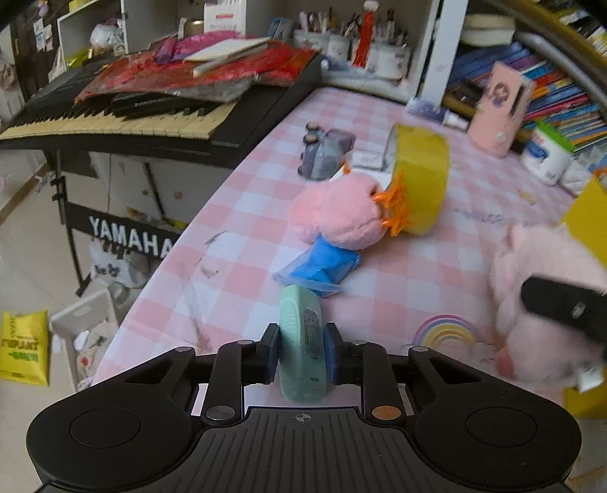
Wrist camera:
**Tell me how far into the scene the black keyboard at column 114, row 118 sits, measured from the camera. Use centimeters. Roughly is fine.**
34

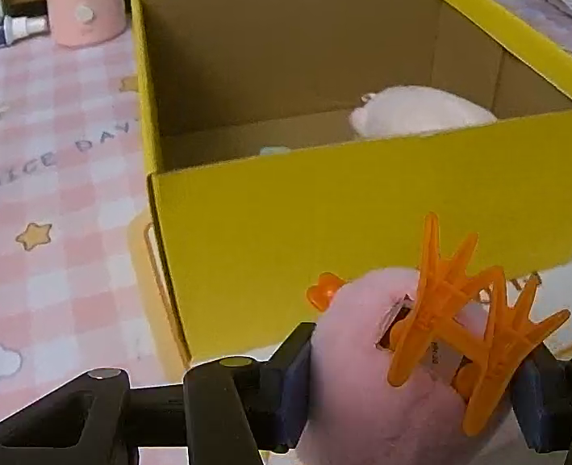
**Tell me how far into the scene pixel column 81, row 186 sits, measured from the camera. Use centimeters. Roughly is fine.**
41

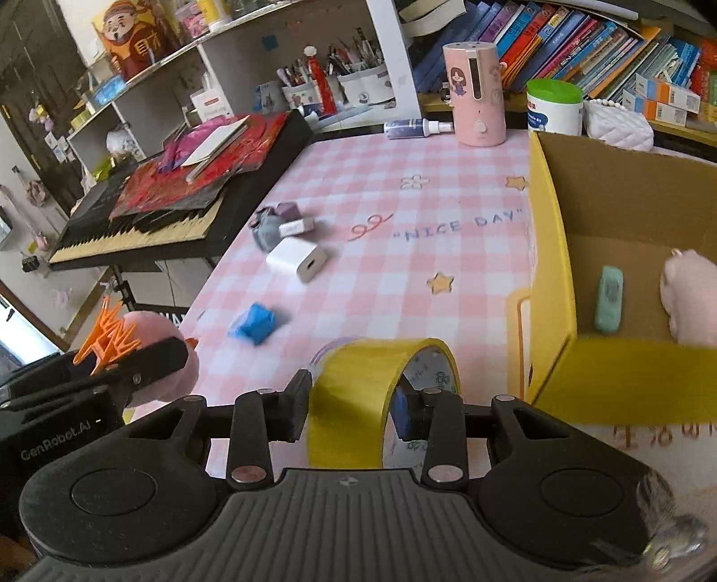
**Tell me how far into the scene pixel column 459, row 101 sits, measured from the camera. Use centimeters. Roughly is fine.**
42

